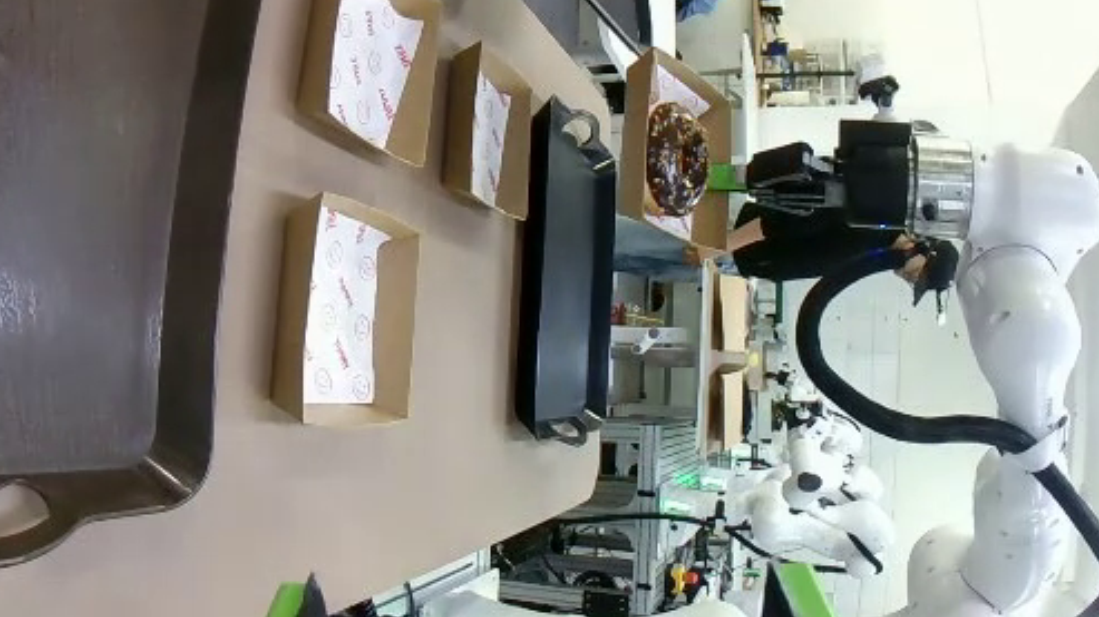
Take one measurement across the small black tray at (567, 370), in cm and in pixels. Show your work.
Actual span ~ 41.2 cm
Edges: (559, 439), (573, 110)
Apparent span = sqrt((573 - 559)**2 + (439 - 110)**2) = 329 px
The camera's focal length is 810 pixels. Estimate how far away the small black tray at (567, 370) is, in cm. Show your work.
Distance = focal length * actual span / apparent span = 810 * 41.2 / 329 = 101.4 cm
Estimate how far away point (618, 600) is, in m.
2.481
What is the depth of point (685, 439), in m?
2.759
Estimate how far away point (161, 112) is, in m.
0.373
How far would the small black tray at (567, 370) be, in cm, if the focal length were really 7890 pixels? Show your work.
Distance = focal length * actual span / apparent span = 7890 * 41.2 / 329 = 988.0 cm
